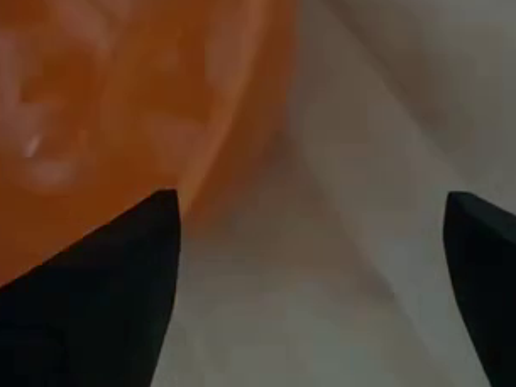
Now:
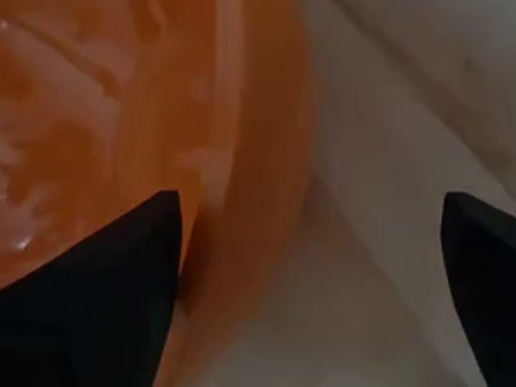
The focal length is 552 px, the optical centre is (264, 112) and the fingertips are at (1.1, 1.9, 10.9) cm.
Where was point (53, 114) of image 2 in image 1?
[61, 40]
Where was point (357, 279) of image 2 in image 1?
[307, 204]
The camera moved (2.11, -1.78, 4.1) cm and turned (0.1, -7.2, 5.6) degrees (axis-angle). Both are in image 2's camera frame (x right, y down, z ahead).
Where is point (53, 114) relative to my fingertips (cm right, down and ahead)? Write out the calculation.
Match in image 1: (61, 40)
Lens distortion: small
Without the rotation = (61, 40) rotated by (-0.1, 7.2, -5.6) degrees = (131, 60)
Shift in x = 131 - 53 = 78 px
Pixels from centre = 131 - 264 = -133 px
Depth = (focal length × move right - pixels from centre × move ahead) / shift = (552 × 2.11 - (-133) × 4.1) / 78 = (1164.72 - (-545.3)) / 78 = 1710.02 / 78 = 21.9 cm
Right of the camera = (x - centre x) × depth / focal length = (53 - 264) × 21.9 / 552 = -8.4 cm
Down from the camera = (y - centre y) × depth / focal length = (114 - 112) × 21.9 / 552 = 0.1 cm
From the fingertips = (right, down, depth) - fingertips = (-8.4, 0.1, 21.9) - (1.1, 1.9, 10.9) = (-9.5, -1.8, 11.0) cm
Between the fingers? no
